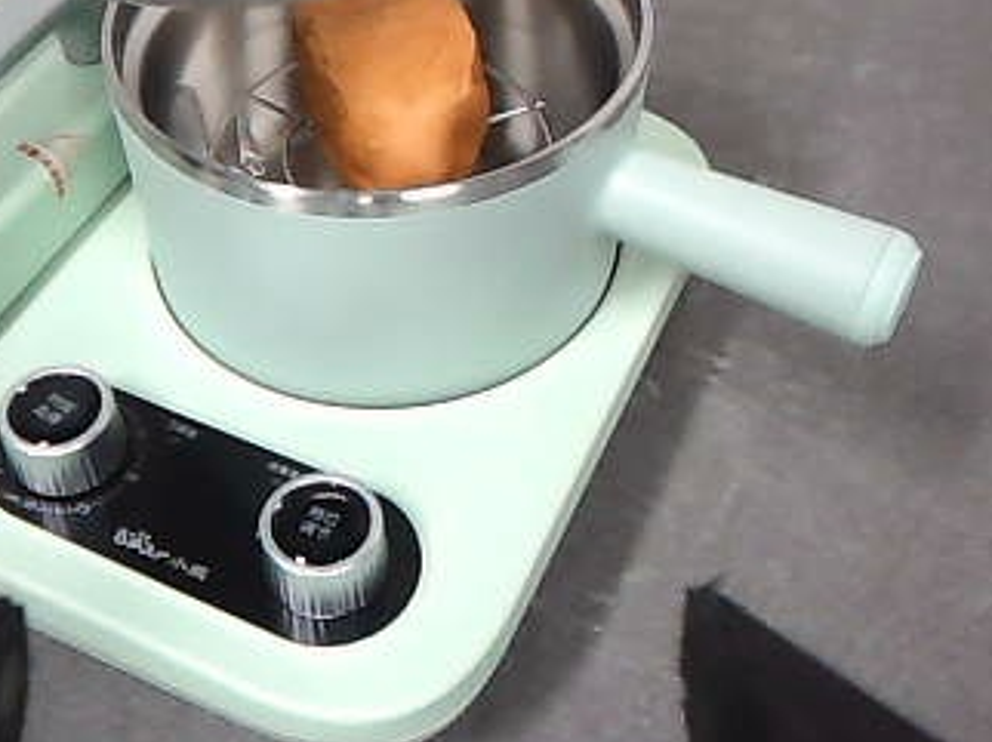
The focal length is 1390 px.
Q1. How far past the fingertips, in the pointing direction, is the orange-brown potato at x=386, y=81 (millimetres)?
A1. Approx. 278 millimetres.

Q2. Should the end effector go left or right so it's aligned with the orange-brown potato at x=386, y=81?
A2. Right.

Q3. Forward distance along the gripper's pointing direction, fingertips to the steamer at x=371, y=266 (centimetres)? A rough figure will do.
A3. Approx. 24 centimetres.

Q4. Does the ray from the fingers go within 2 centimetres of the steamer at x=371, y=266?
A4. No.

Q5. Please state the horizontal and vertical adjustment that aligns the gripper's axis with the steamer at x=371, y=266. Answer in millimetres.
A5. Right by 6 millimetres, down by 49 millimetres.

